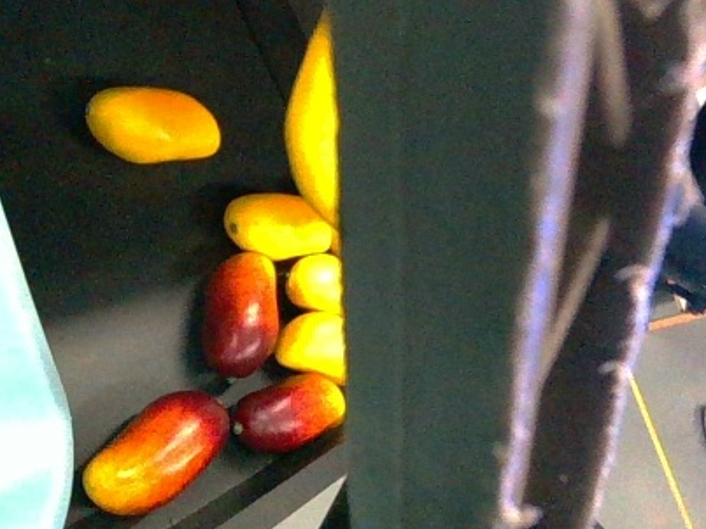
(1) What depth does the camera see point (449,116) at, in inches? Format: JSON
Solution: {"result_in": 1.8}
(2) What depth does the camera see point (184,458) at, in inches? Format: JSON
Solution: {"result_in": 18.9}
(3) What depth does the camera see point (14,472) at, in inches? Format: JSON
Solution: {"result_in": 9.7}
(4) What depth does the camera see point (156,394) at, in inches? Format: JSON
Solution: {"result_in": 20.5}
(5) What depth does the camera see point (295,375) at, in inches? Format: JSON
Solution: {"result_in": 23.9}
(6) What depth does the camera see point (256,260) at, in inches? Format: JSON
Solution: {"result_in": 23.8}
